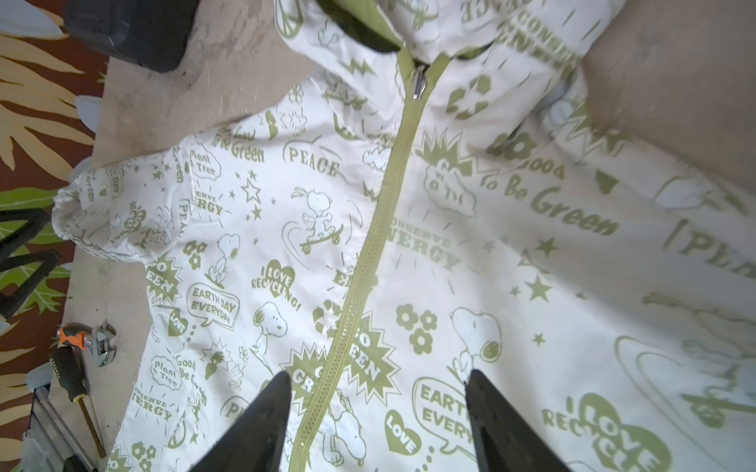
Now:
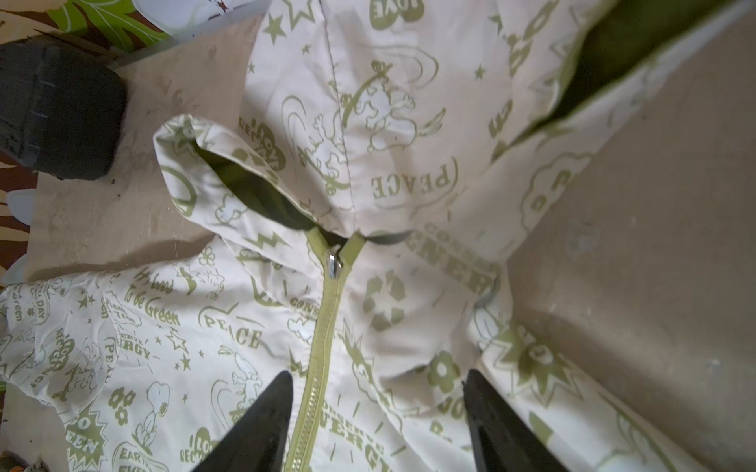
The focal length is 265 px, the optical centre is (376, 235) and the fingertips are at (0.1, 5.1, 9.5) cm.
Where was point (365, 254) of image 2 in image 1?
[449, 70]
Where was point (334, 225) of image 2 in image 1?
[418, 54]
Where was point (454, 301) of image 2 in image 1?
[539, 80]
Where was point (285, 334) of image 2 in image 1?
[359, 167]
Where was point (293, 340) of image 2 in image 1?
[367, 172]
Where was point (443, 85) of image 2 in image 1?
out of view
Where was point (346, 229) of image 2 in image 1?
[429, 57]
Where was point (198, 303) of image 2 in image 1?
[282, 141]
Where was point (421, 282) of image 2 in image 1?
[508, 72]
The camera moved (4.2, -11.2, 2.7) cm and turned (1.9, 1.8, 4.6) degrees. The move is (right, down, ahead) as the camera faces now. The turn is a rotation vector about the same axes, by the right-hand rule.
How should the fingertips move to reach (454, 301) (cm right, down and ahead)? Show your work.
In image 1: (539, 80)
Lens distortion: small
With the camera's turn undone = (539, 80) rotated by (-1.9, -1.8, -4.6) degrees = (513, 82)
Shift in y = 82 - 301 = -219 px
Pixels from centre = 82 - 235 = -153 px
Depth = (focal length * move down - pixels from centre * move ahead) / shift = (265 * (-11.2) - (-153) * 2.7) / (-219) = (-2968 - (-413.1)) / (-219) = -2554.9 / (-219) = 11.7 cm
Right of the camera: about 3.5 cm
Down from the camera: about 2.7 cm
From the fingertips = (right, down, depth) - fingertips = (3.5, 2.7, 11.7) - (0.1, 5.1, 9.5) = (3.4, -2.4, 2.2) cm
Between the fingers? no
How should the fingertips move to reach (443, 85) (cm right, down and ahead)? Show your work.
In image 1: out of view, so can't triangulate
Depth by eye: about 15.6 cm
Right of the camera: about 4.0 cm
Down from the camera: about -8.2 cm
From the fingertips = (right, down, depth) - fingertips = (4.0, -8.2, 15.6) - (0.1, 5.1, 9.5) = (3.9, -13.3, 6.1) cm
Between the fingers? no
